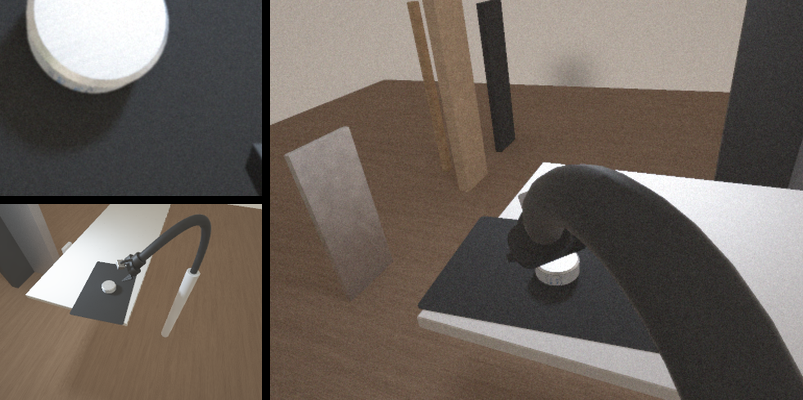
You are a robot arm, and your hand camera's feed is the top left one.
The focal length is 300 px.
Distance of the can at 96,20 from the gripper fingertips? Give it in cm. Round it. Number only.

11

